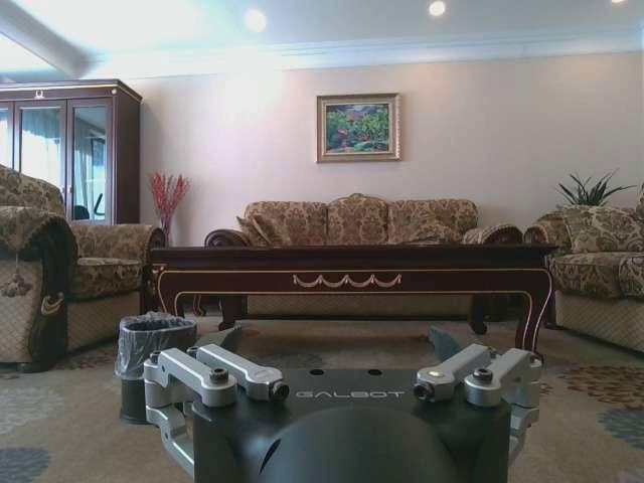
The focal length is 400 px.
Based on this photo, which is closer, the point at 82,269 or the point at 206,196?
the point at 82,269

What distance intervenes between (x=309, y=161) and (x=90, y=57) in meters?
2.548

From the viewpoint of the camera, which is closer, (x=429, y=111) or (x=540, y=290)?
(x=540, y=290)

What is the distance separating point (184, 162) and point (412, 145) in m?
2.238

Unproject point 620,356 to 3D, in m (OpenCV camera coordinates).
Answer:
(1.354, 0.501, 1.737)

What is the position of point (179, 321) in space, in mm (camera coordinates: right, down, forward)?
(-457, 256, 1306)

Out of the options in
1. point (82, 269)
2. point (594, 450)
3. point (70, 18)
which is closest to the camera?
point (594, 450)

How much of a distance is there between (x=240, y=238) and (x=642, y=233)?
98.26 inches

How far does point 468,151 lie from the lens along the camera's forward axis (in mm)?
3686

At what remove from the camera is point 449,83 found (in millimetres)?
3716

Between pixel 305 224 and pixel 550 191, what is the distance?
7.512ft

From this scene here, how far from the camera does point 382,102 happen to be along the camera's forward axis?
147.61 inches

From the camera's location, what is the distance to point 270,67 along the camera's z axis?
12.690 ft

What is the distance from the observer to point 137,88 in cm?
399.2

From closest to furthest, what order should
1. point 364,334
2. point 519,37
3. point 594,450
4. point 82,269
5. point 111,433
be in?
point 594,450, point 111,433, point 82,269, point 364,334, point 519,37

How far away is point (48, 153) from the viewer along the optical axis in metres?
3.655

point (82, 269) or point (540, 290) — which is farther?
point (82, 269)

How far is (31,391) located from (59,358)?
46.2 centimetres

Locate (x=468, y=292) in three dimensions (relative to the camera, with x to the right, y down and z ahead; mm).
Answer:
(623, 197, 1615)

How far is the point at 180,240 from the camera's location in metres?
3.907

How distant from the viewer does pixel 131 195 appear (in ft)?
12.461

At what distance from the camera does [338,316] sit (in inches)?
112.73

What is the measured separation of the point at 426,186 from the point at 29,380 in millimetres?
3262
